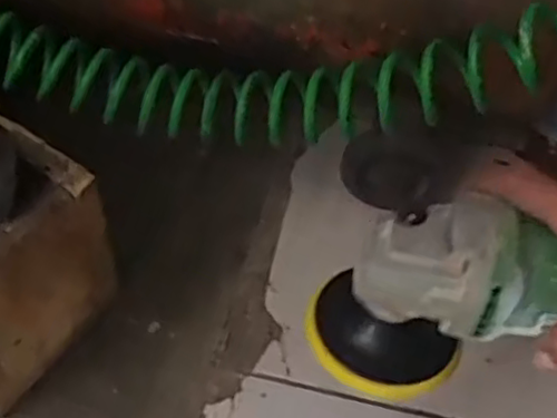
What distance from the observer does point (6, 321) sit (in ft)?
1.604

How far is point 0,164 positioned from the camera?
470 millimetres

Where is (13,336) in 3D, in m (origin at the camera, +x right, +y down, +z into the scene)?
(-0.188, 0.090, 0.506)

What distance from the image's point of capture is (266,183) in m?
0.655

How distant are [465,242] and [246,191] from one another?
31.1 cm

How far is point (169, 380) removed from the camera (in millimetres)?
595

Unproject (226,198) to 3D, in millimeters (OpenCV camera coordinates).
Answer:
(-47, -9, 645)

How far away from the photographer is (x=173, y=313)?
61.4 cm

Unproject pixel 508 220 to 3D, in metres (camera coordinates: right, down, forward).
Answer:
(0.118, 0.005, 0.367)

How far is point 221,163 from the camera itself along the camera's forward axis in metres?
0.645

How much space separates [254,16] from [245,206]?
18.2cm

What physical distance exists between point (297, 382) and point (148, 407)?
0.124 m

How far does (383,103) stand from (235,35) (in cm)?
13.2

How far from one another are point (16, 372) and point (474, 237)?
1.151 feet

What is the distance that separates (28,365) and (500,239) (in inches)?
14.26

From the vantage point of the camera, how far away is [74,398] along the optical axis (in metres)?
0.577

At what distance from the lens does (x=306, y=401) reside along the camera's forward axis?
1.851 feet

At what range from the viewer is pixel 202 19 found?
55.0 cm
